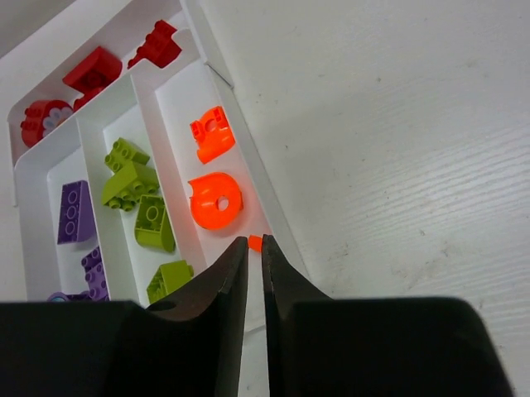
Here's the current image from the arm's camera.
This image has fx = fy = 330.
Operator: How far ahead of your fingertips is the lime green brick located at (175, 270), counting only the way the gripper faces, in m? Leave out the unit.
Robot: 0.029
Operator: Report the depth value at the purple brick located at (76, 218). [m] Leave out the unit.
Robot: 0.328
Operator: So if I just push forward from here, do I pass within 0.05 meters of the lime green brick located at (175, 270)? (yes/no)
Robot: No
